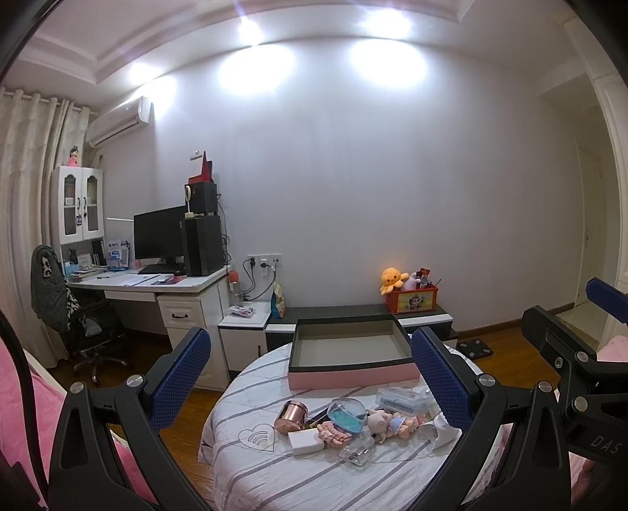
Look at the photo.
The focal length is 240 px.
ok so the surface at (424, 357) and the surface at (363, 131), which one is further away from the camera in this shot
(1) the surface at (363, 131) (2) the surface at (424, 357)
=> (1)
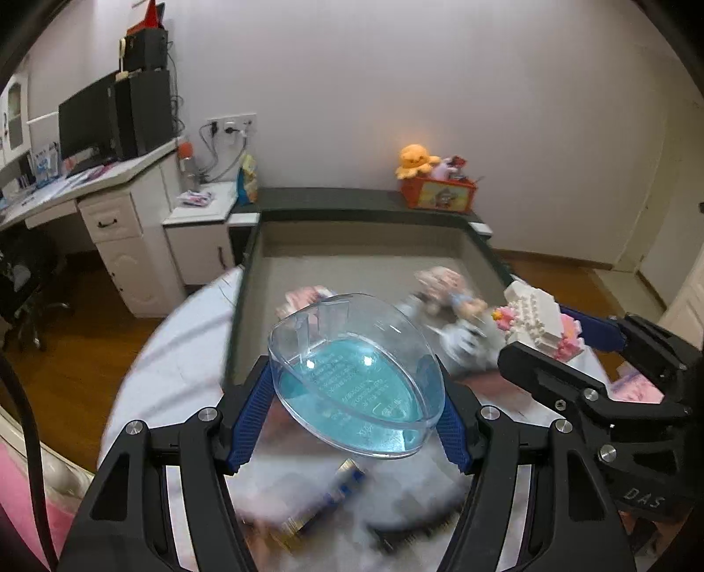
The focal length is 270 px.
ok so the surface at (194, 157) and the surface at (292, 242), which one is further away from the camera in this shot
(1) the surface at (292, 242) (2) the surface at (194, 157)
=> (2)
